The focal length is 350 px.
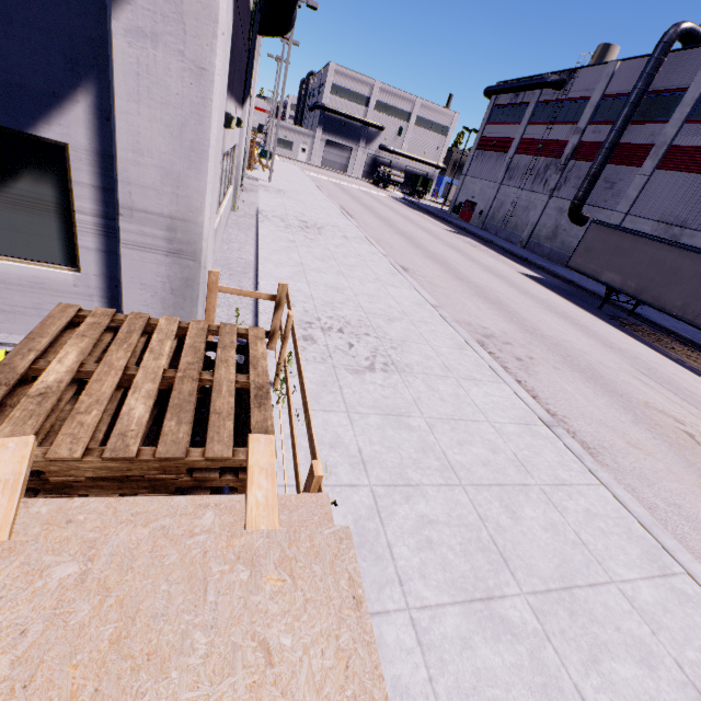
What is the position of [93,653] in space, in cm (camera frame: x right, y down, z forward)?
(-77, 90, 105)

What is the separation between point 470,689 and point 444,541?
1165 millimetres

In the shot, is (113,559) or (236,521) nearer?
(113,559)

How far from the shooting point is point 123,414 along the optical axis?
8.08 feet

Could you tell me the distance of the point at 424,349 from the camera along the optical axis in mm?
7602

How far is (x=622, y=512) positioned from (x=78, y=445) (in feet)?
20.5

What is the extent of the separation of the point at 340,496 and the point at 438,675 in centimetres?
163

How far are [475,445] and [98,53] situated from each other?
6.39m

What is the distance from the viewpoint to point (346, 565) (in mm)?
1474

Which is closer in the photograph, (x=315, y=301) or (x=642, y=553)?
(x=642, y=553)

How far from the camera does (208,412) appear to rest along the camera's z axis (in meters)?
3.01

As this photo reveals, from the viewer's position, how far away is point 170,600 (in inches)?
47.5

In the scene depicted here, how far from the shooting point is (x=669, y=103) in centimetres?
2373

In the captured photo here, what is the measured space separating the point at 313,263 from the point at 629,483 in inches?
358

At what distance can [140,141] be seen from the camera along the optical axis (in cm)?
372

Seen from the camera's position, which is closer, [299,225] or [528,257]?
[299,225]

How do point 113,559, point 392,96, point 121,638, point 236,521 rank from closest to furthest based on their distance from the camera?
point 121,638 < point 113,559 < point 236,521 < point 392,96

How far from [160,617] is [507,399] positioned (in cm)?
663

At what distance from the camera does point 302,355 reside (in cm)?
604

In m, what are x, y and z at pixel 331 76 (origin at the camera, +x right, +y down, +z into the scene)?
(-3.14, -45.01, 57.50)

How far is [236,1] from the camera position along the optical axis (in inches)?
244

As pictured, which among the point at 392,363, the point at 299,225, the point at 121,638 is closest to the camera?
the point at 121,638

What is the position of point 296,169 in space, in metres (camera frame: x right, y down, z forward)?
(-6.44, -21.53, 41.62)
